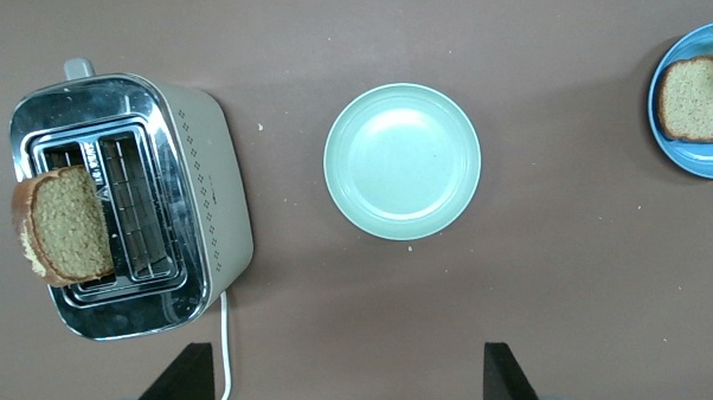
If this photo were mirrored horizontally, on which side of the gripper would the toaster appear, right or left?
Right.

During a right-to-left gripper sweep in the camera's view, is the toaster reached after or before the gripper's present spot?
After.

